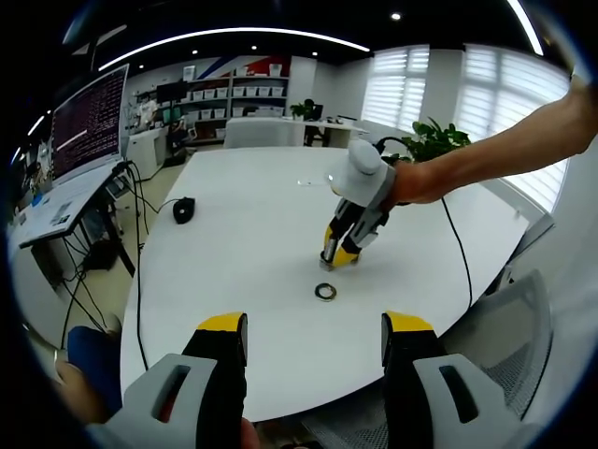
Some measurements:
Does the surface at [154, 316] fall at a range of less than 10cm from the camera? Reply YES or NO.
NO.
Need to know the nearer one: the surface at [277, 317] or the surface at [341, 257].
The surface at [277, 317] is in front.
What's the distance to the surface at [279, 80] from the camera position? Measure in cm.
I'd estimate 375.3cm.
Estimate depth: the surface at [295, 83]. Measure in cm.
I'd estimate 391.2cm.
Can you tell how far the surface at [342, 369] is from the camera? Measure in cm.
Maybe 20.8cm.
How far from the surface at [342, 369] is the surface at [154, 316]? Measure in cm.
Roughly 28.8cm.
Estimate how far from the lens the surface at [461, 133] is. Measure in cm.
The depth is 66.4cm.
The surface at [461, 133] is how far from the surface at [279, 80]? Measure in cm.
Approximately 459.8cm.
